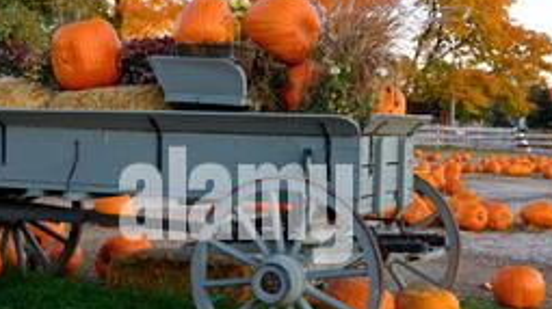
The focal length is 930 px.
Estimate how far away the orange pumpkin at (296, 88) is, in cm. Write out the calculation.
Opposite edges: (302, 61), (291, 111)
Physical span ≈ 27.4 cm
Span in the image = √((302 − 291)² + (111 − 61)²) = 51 px
Depth = focal length × physical span ÷ span in the image = 930 × 27.4 ÷ 51 = 499.6 cm
